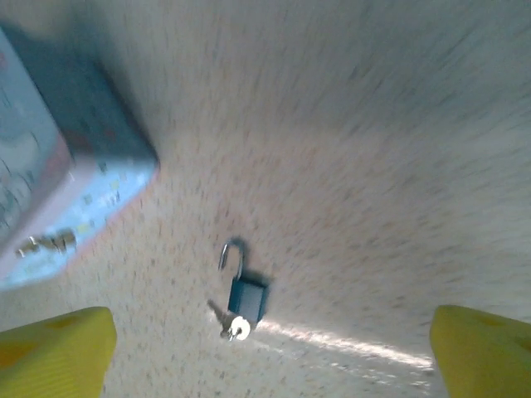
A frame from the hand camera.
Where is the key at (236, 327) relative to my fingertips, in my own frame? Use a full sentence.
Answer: I can touch the key at (236, 327) with my fingertips by moving 2.3 cm left, 11.1 cm down and 9.9 cm forward.
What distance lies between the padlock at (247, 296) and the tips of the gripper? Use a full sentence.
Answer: The Euclidean distance from the gripper fingertips to the padlock at (247, 296) is 12.9 cm.
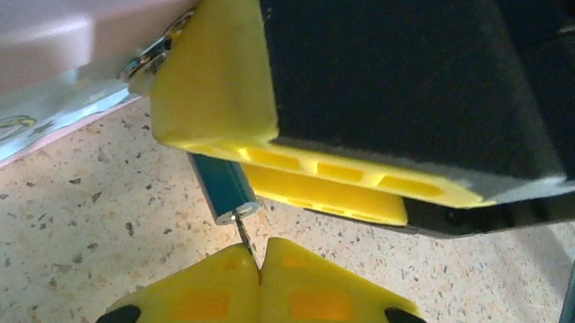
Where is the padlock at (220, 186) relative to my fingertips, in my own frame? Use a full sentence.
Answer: I can touch the padlock at (220, 186) with my fingertips by moving 1.0 cm left, 1.6 cm up and 1.0 cm forward.
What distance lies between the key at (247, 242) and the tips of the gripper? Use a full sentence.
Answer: The Euclidean distance from the gripper fingertips to the key at (247, 242) is 0.8 cm.
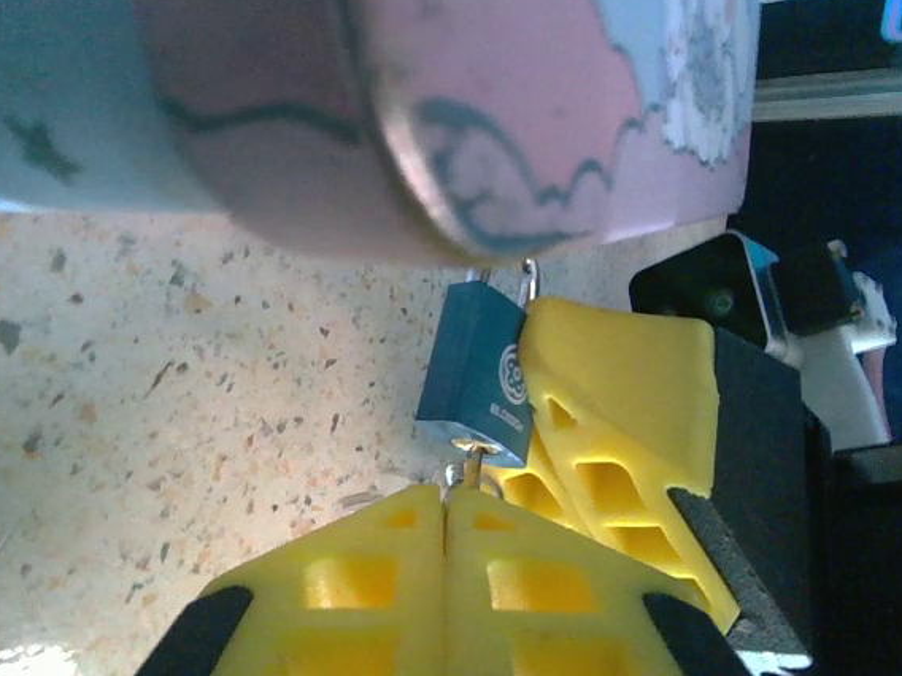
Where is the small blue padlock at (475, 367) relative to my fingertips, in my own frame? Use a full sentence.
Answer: I can touch the small blue padlock at (475, 367) with my fingertips by moving 0.5 cm right, 1.5 cm up and 2.0 cm forward.
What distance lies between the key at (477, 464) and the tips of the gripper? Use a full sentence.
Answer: The Euclidean distance from the gripper fingertips to the key at (477, 464) is 1.6 cm.
